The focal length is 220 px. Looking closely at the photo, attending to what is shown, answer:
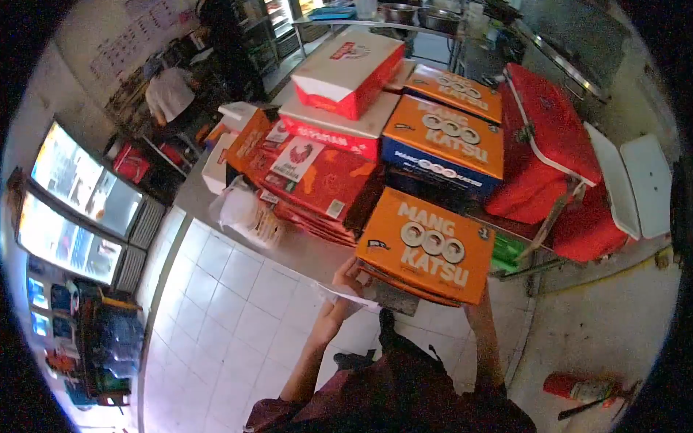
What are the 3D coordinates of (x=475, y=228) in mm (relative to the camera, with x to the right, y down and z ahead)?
(175, 17, 268)

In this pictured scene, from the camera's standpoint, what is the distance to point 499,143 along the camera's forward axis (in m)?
0.262

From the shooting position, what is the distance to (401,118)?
291 mm

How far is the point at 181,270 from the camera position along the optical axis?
1.558 metres

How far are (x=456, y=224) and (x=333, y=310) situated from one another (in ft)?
0.685

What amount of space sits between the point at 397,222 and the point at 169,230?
223.7 centimetres

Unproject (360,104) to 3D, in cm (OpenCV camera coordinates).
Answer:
(1.9, -15.3, 27.9)

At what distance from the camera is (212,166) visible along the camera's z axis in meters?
0.621

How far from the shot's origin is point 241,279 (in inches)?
59.06

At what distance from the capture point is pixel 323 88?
27.4cm

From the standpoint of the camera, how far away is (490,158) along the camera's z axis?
253 mm

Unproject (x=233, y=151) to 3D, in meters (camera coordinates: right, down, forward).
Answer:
(-0.292, -0.167, 0.507)

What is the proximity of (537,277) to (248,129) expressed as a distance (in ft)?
6.043

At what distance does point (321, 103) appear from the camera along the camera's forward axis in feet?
1.011

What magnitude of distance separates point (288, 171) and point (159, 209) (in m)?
2.058

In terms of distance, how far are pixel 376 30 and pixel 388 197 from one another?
2165mm

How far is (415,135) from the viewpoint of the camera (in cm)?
27.7

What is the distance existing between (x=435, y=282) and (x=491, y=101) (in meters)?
0.319
